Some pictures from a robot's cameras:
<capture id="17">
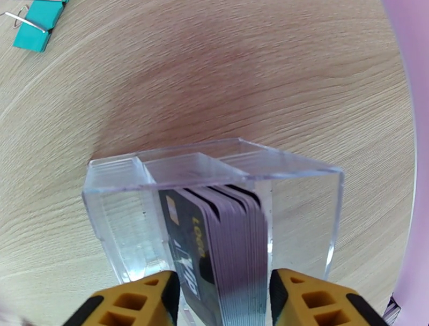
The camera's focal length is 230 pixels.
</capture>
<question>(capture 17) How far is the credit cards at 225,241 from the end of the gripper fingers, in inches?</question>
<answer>1.1 in</answer>
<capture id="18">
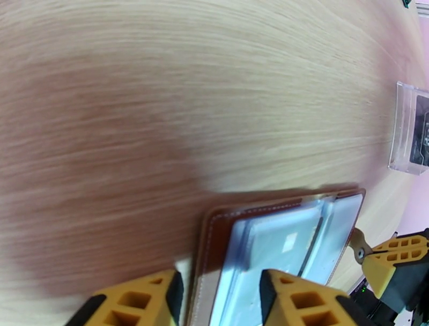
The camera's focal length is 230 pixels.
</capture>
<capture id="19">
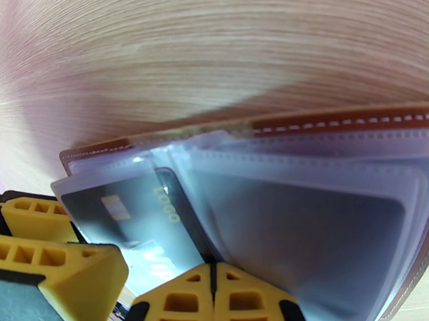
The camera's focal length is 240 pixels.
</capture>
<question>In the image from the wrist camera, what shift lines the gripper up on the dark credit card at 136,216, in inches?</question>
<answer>left by 1.2 in and up by 1.1 in</answer>
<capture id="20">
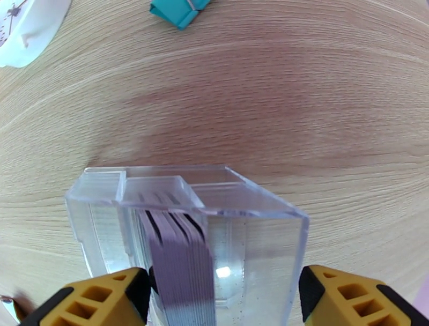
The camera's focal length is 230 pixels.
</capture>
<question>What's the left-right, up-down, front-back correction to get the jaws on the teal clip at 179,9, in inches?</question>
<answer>left by 1.0 in, up by 4.6 in and forward by 2.7 in</answer>
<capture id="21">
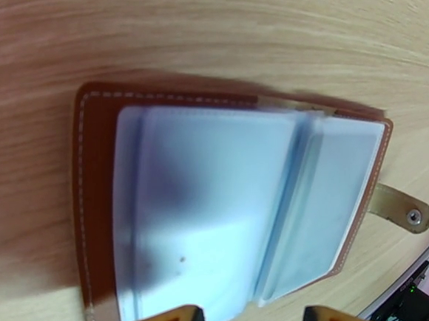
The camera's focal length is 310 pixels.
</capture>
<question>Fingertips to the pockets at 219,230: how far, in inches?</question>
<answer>1.3 in</answer>
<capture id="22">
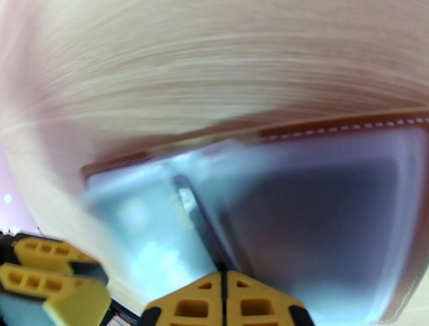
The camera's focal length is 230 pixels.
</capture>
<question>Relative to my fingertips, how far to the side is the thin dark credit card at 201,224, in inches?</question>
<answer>left by 0.4 in</answer>
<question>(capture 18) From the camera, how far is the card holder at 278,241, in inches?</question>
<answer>4.0 in</answer>
